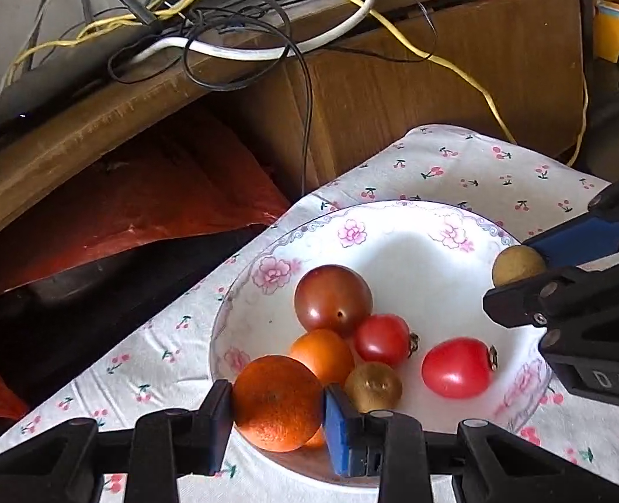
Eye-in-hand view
the depth at the surface at x=98, y=462? A rough figure will do.
~3 inches
Checking: how far is the plate at x=397, y=227 from my camera right now? A rough figure will do.
~11 inches
Depth to the orange at x=278, y=402, please. A rough figure will do.
~5 inches
Compute the depth of the surface at x=420, y=241 in camera coordinates. A rough figure will do.
~10 inches
depth of the surface at x=574, y=98
A rough figure will do.
~19 inches
how about the surface at x=412, y=13, is it farther than 30 inches from the camera
No
Is the surface at x=514, y=106 more distant from the camera than 10 inches?
Yes
